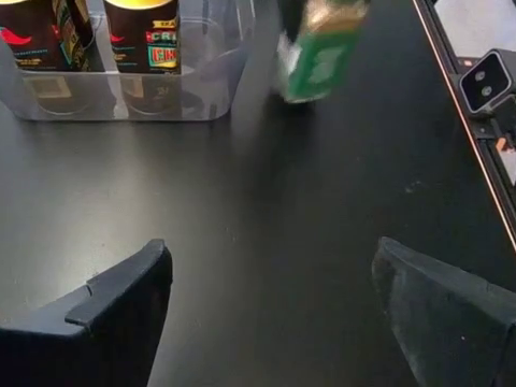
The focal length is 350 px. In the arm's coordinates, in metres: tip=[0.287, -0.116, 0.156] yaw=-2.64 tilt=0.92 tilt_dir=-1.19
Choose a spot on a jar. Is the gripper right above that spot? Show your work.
Jar: pixel (316, 48)
Going straight down, the gripper lands at: (223, 337)
Offset right in the picture ~ 0.053 m
Offset up in the picture ~ 0.184 m
Picture right, in the arm's axes = (cos(yaw), sin(yaw)) = (cos(-2.64), sin(-2.64)) = (-0.877, -0.481)
Picture up, in the arm's axes = (-sin(yaw), cos(yaw)) = (0.481, -0.877)
Move = offset right * picture right + offset up * picture up = 0.053 * (-0.877, -0.481) + 0.184 * (0.481, -0.877) = (0.042, -0.187) m
New position = tip + move = (0.287, -0.116) + (0.042, -0.187) = (0.329, -0.303) m
Distance to move = sqrt(0.042**2 + (-0.187)**2) = 0.192 m
Lined up (within 0.02 m)? 0.192 >= 0.02, so no
